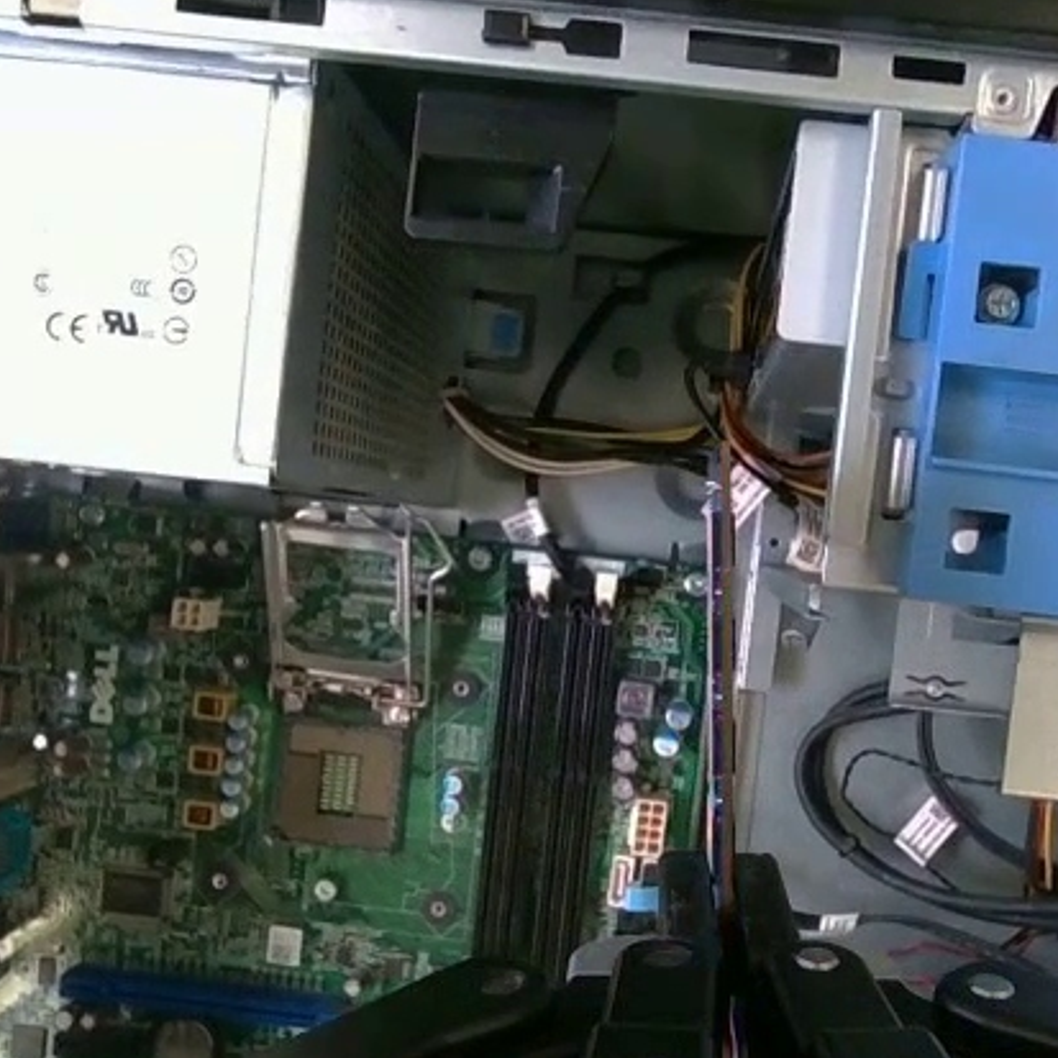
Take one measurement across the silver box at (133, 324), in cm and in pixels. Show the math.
Real size ≈ 7.8 cm
Edges: (121, 470), (156, 59)
Size in pixels = sqrt((156 - 121)^2 + (470 - 59)^2) = 412 px
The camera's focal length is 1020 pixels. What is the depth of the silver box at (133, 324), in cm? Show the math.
Distance from the camera = focal length * real size / size in pixels = 1020 * 7.8 / 412 = 19.3 cm
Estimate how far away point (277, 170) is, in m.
0.191
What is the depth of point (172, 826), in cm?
34.1
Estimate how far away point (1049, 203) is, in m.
0.175
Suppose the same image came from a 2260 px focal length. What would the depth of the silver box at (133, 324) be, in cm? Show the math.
Distance from the camera = focal length * real size / size in pixels = 2260 * 7.8 / 412 = 42.8 cm
